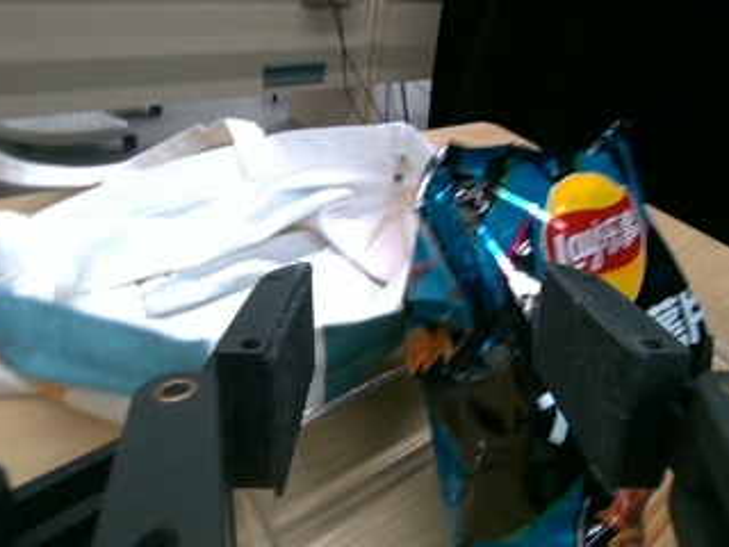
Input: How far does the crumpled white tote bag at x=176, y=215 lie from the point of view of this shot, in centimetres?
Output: Around 37.5cm.
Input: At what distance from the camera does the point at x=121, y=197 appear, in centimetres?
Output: Around 35.2cm.
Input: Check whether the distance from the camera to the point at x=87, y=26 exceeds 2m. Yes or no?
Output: No.
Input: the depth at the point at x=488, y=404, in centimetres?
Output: Around 16.8cm.
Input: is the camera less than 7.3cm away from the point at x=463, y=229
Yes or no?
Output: No.
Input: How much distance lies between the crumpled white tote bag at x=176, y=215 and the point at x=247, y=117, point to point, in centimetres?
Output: Around 190.6cm.
